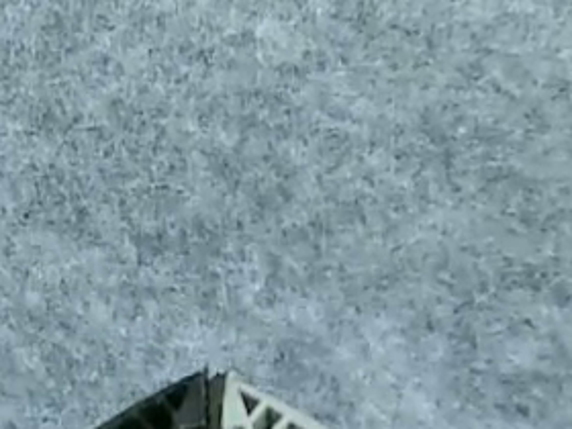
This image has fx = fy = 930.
**Point [156, 303] is how far from the camera?
A. 55.9 cm
B. 14.2 cm
C. 7.2 cm
D. 28.2 cm**
B

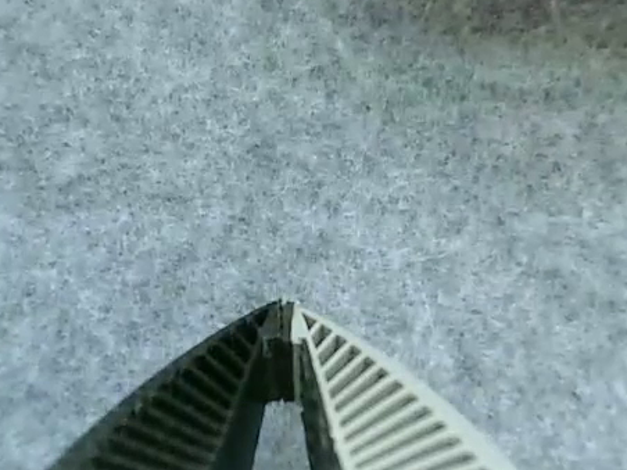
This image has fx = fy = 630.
**Point [383, 284] is how far from the camera?
A. 14.2 cm
B. 8.9 cm**
A

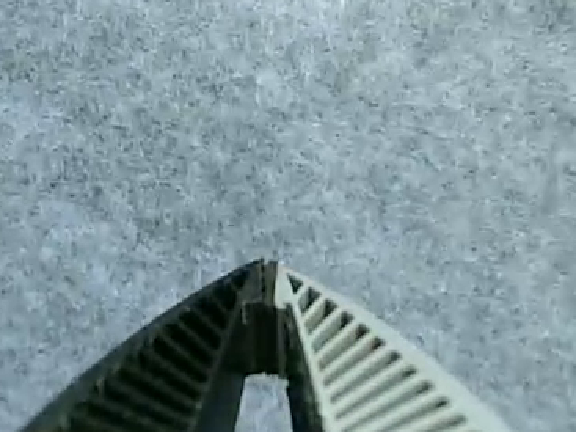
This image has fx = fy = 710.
**Point [149, 267] is how far from the camera?
A. 14.3 cm
B. 7.7 cm**
A

